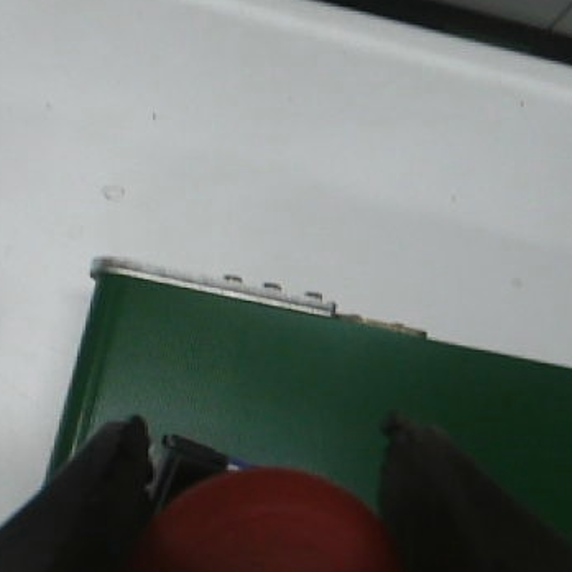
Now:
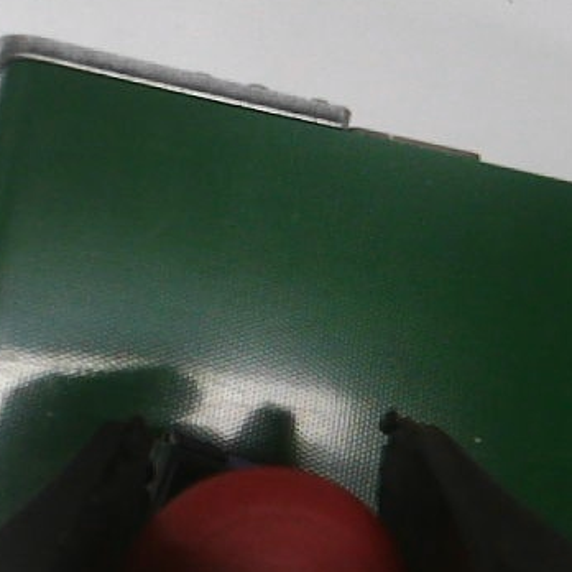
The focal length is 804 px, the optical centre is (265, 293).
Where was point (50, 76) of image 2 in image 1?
[133, 282]
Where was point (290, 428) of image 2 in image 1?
hidden
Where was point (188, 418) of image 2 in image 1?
hidden
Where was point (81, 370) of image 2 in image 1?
hidden
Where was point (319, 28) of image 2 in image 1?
[312, 220]
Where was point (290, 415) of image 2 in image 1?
hidden
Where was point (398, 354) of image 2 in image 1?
[371, 475]
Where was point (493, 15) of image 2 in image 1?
[442, 210]
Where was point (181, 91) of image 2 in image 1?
[221, 292]
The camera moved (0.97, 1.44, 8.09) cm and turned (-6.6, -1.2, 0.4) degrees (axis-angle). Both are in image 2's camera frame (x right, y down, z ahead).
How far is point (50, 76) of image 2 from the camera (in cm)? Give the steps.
Same point in image 1: (133, 282)
Lens distortion: small
With the camera's turn undone = (133, 282) rotated by (6.6, 1.2, -0.4) degrees = (149, 190)
Disparity in y = 190 - 76 = 114 px
Pixels from centre = 190 - 293 = -103 px
Depth = (focal length × move down - pixels from centre × move ahead) / disparity = (804 × 1.44 - (-103) × 8.09) / 114 = (1157.76 - (-833.27)) / 114 = 1991.03 / 114 = 17.5 cm
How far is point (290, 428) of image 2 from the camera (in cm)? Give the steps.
Same point in image 1: hidden, so can't triangulate
Depth by eye ≈ 17.4 cm
